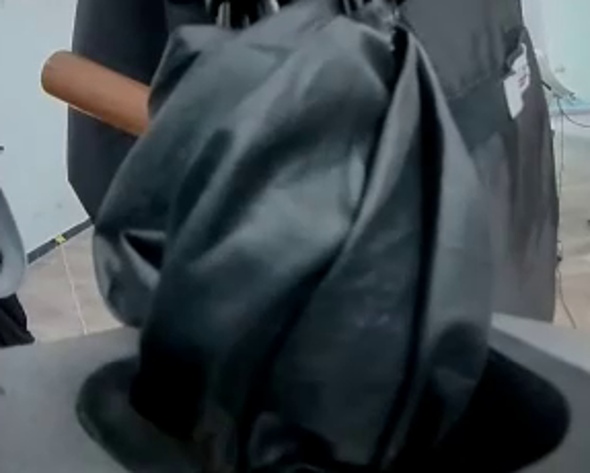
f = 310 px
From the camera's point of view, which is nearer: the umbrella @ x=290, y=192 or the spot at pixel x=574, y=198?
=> umbrella @ x=290, y=192
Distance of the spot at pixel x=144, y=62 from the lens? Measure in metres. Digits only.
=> 0.169
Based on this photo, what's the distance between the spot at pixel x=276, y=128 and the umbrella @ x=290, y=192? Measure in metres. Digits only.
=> 0.013
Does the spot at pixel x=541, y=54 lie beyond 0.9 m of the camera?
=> yes
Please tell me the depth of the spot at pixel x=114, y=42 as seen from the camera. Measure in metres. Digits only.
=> 0.168
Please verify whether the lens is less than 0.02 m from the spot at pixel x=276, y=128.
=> no
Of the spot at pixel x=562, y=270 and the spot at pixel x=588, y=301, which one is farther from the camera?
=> spot at pixel x=562, y=270
